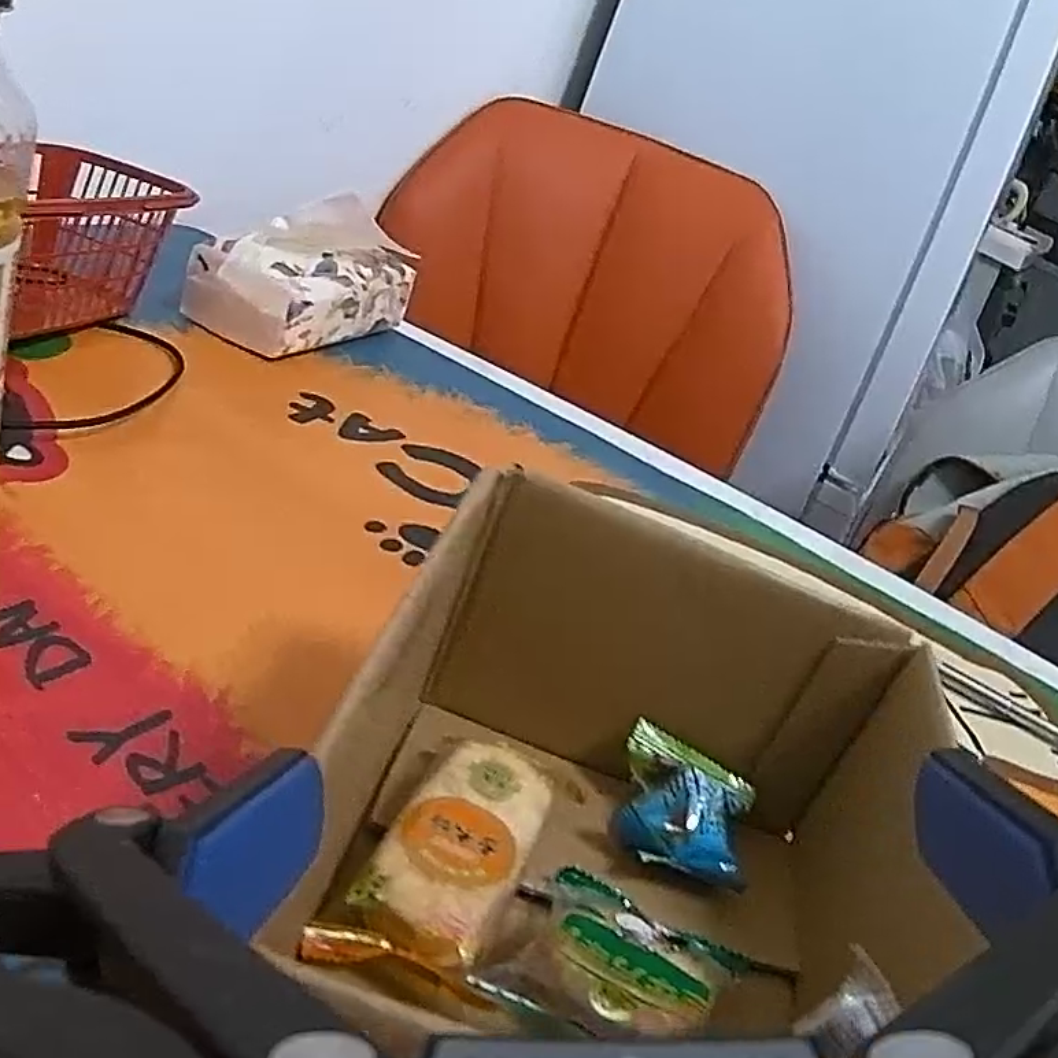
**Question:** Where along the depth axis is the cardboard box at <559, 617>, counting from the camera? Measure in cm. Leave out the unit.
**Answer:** 33.4

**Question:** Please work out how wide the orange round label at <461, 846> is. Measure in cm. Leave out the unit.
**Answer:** 3.3

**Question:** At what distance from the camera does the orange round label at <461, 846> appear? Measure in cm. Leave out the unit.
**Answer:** 26.1

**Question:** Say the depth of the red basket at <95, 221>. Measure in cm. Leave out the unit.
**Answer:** 49.0

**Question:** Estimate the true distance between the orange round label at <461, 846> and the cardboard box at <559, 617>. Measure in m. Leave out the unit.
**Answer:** 0.094

